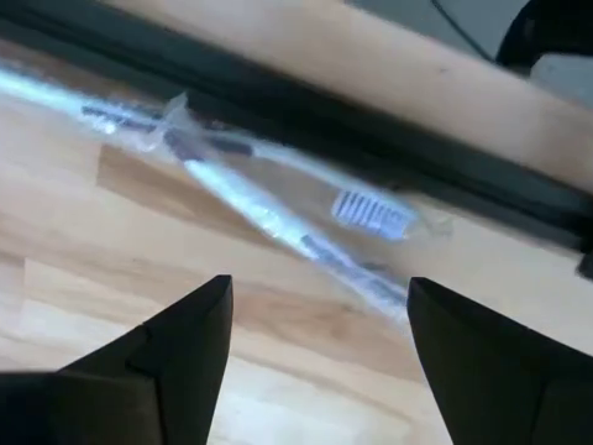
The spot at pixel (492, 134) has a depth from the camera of 13.2 centimeters.
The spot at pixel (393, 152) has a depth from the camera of 13.2 centimeters.
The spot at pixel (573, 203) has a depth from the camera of 13.7 centimeters.
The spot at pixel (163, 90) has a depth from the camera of 12.5 centimeters.
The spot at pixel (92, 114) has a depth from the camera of 13.8 centimeters.
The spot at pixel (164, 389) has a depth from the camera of 6.1 centimeters.
